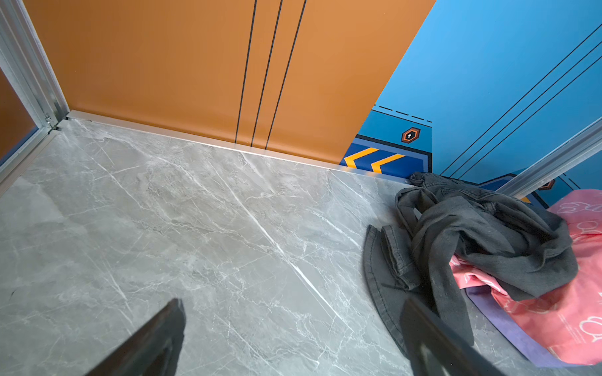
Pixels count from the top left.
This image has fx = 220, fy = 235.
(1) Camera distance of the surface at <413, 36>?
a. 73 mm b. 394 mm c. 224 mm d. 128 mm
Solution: b.
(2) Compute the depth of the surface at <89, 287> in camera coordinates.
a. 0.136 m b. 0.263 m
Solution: b.
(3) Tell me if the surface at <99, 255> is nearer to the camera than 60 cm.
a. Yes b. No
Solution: a.
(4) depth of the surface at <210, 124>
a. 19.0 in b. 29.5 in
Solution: a.
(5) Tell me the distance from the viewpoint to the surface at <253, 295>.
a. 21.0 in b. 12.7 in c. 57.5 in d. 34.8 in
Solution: b.
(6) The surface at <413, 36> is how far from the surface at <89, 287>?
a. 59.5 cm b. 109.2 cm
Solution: a.
